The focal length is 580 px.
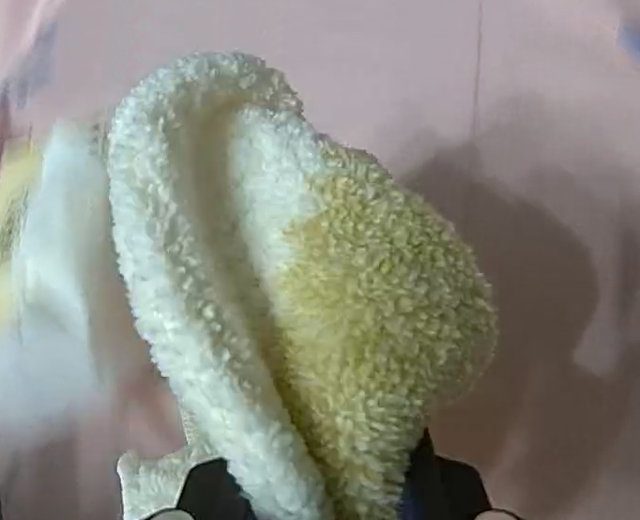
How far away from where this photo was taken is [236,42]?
12.81 inches

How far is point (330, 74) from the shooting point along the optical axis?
0.288 m

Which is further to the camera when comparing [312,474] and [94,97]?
[94,97]

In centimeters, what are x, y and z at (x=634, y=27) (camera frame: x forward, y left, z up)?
(22.5, -14.5, 10.9)

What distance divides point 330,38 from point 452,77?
0.078 meters

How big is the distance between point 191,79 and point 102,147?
0.466 ft

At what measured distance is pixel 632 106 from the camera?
0.218m

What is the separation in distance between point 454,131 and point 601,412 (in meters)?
0.135

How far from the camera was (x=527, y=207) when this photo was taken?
21.8 centimetres

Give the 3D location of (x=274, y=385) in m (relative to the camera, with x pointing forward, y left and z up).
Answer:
(0.102, 0.008, -0.022)

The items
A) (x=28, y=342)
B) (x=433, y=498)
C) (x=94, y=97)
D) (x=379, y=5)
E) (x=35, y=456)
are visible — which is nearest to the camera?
(x=433, y=498)

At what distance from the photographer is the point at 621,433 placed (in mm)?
168

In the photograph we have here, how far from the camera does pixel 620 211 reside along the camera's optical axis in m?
0.202

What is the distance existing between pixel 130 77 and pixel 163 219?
285mm

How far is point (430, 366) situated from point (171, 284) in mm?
50

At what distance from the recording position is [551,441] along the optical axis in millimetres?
177

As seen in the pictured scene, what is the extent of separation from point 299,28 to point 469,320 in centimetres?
24.9

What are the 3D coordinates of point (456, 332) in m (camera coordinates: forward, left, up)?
(0.110, -0.027, -0.014)

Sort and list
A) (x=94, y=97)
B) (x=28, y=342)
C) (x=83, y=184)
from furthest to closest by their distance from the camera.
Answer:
1. (x=94, y=97)
2. (x=83, y=184)
3. (x=28, y=342)

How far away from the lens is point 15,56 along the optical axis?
56.3 centimetres

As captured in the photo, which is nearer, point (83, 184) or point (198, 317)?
point (198, 317)

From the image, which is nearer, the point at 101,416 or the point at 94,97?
the point at 101,416

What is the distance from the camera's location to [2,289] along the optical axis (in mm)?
231
